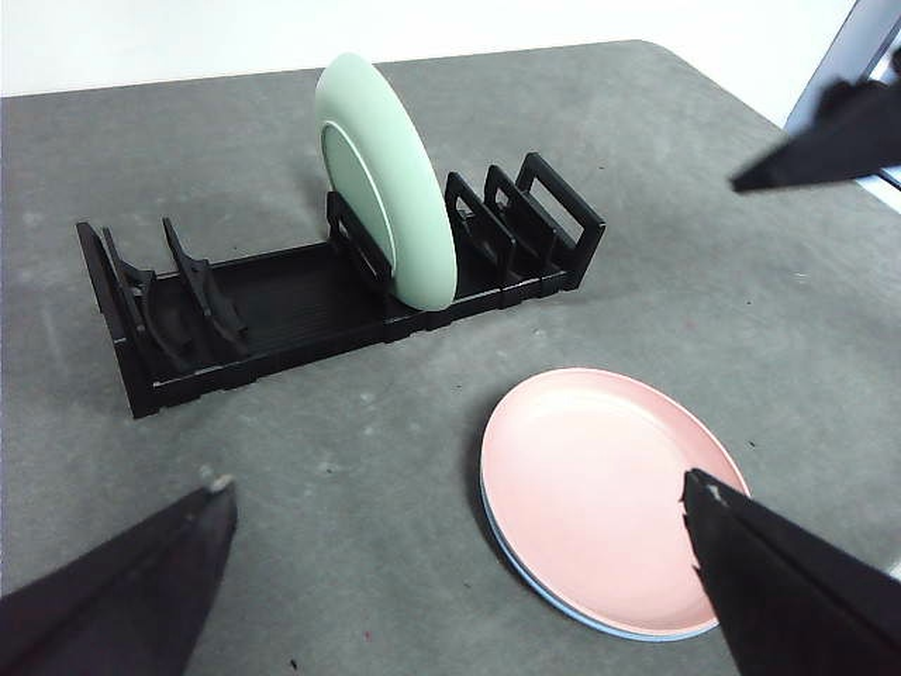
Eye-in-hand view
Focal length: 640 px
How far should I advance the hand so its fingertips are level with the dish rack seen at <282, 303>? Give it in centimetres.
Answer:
about 40.0 cm
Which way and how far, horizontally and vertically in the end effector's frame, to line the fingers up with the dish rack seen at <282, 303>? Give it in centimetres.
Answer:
left 14.9 cm and down 8.7 cm
